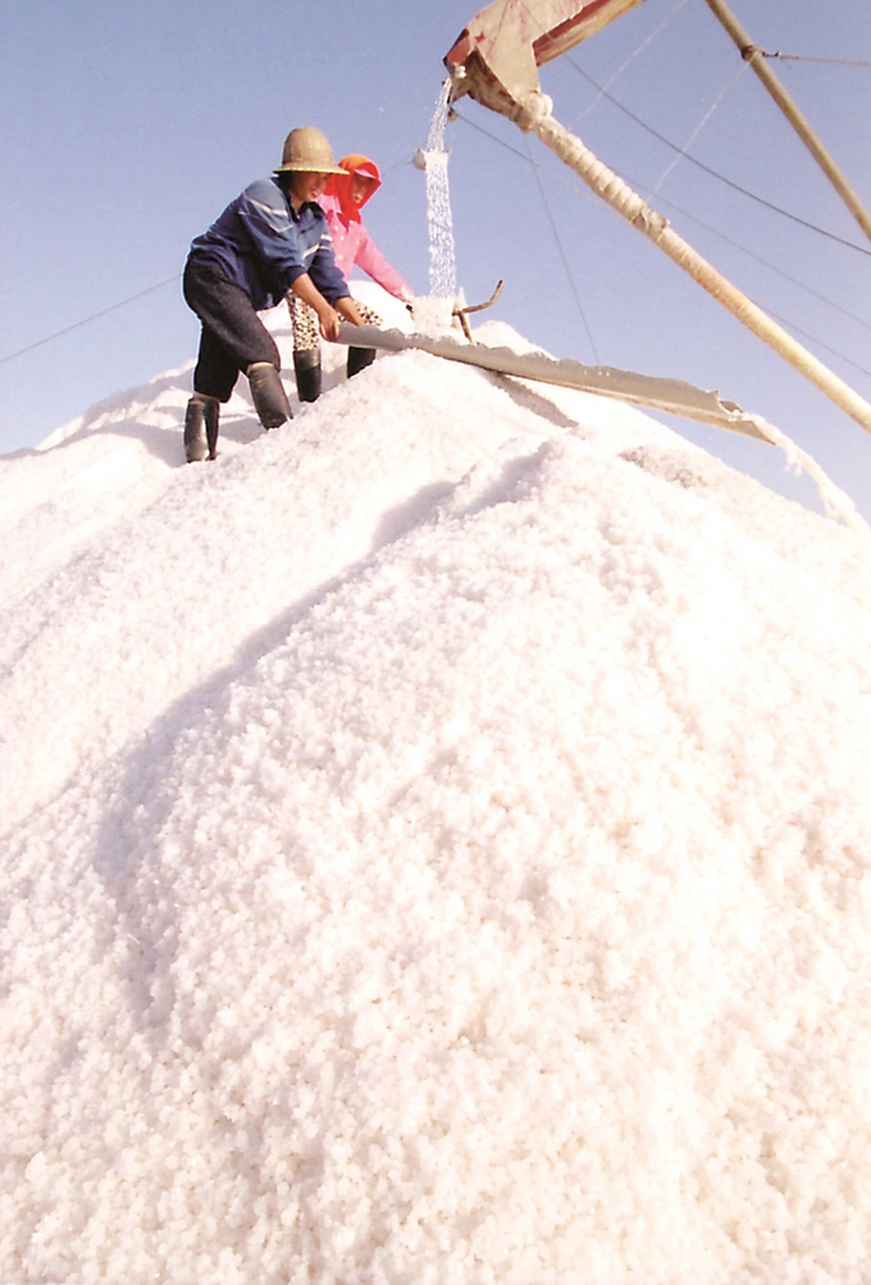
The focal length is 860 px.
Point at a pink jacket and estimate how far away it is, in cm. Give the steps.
Location: (358, 235)
Opposite edges: (340, 160), (406, 302)
Span in the image = √((406 - 340)² + (302 - 160)²) = 157 px
Physical span ≈ 89.5 cm
Depth = focal length × physical span / span in the image = 860 × 89.5 / 157 = 490.3 cm
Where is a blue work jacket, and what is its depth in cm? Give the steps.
Location: (270, 246)
Opposite edges: (209, 228), (343, 277)
Span in the image = √((343 - 209)² + (277 - 228)²) = 143 px
Physical span ≈ 57.5 cm
Depth = focal length × physical span / span in the image = 860 × 57.5 / 143 = 345.8 cm
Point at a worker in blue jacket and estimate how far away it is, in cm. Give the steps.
Location: (260, 281)
Opposite edges: (203, 458), (314, 128)
Span in the image = √((314 - 203)² + (458 - 128)²) = 348 px
Physical span ≈ 140.0 cm
Depth = focal length × physical span / span in the image = 860 × 140.0 / 348 = 346.0 cm
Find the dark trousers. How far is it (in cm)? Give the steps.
Location: (226, 332)
Opposite edges: (200, 264), (229, 400)
Span in the image = √((229 - 200)² + (400 - 264)²) = 139 px
Physical span ≈ 56.3 cm
Depth = focal length × physical span / span in the image = 860 × 56.3 / 139 = 348.3 cm
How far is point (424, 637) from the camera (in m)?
1.63
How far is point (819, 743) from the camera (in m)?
1.53
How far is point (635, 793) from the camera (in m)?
1.47
